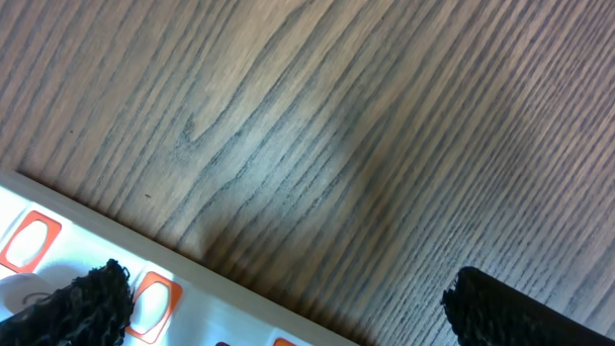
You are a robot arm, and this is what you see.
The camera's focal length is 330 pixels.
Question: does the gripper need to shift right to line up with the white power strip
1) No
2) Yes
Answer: 1

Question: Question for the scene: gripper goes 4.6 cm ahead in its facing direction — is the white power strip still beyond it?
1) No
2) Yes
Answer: 1

